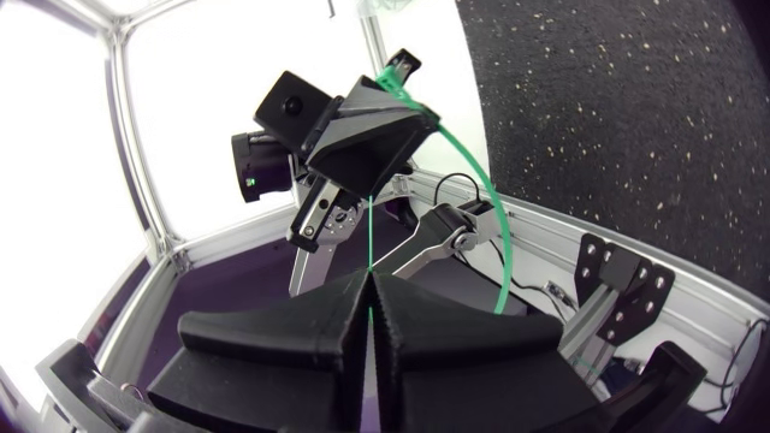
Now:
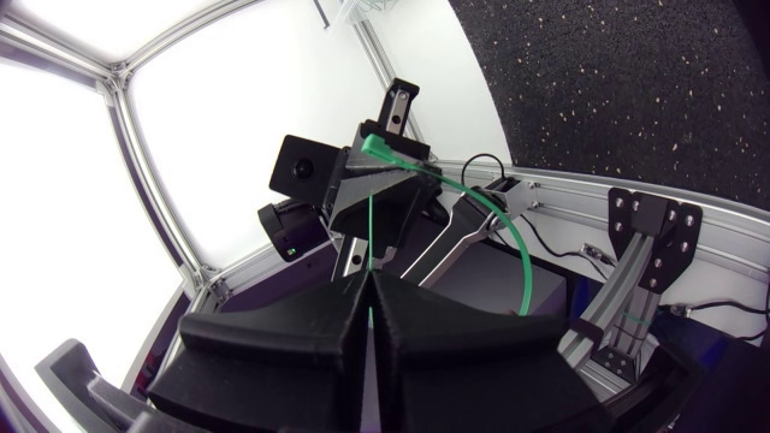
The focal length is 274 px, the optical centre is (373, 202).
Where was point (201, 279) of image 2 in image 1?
[164, 247]
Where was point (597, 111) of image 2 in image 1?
[586, 153]
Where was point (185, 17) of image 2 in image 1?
out of view
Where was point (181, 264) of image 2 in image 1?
[147, 228]
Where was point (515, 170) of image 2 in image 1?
[492, 194]
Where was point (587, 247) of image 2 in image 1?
[551, 285]
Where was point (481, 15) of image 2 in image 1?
[488, 33]
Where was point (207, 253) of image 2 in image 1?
[174, 220]
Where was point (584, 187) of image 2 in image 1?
[558, 225]
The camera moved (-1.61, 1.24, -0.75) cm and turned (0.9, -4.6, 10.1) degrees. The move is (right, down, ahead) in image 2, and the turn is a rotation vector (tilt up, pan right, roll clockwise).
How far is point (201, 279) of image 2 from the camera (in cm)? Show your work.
In image 1: (164, 247)
Lens distortion: too large to triangulate
Depth ≈ 63.0 cm
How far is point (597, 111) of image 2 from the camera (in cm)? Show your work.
In image 1: (586, 153)
Lens distortion: too large to triangulate
Depth ≈ 26.3 cm
